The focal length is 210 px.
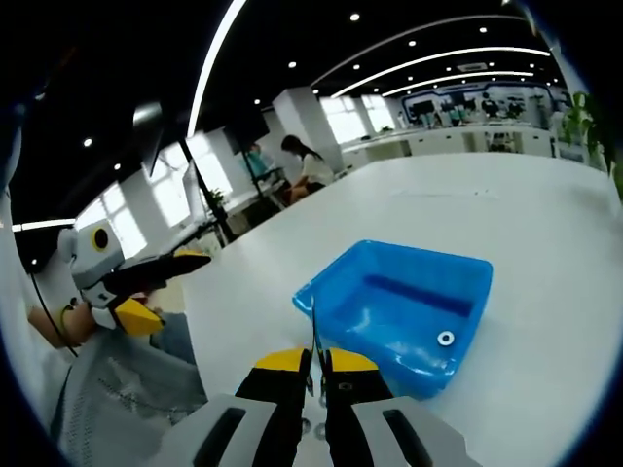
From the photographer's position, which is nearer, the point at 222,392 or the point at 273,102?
the point at 222,392

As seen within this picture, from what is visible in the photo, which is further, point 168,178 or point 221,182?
point 221,182

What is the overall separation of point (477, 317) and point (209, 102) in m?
4.25

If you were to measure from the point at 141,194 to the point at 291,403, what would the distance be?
458.5 centimetres

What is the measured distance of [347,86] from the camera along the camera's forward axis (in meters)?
4.07

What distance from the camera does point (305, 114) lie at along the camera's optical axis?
344.8cm

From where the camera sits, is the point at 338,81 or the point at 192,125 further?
the point at 338,81

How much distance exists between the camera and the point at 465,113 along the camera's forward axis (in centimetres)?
310.9

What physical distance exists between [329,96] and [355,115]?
951 millimetres

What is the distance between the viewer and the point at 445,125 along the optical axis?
383.9 centimetres

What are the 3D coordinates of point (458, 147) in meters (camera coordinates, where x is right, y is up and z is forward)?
(1.694, 1.195, 1.743)

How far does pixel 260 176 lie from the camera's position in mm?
1783

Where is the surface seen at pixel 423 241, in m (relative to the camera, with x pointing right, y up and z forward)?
(0.172, 0.012, 0.289)

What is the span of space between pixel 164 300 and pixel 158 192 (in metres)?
2.13

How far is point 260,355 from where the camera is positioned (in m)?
0.22

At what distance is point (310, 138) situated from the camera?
3.62 metres

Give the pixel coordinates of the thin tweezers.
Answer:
(313, 331)

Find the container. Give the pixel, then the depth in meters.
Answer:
(404, 306), 0.202 meters

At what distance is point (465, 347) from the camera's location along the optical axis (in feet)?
0.30
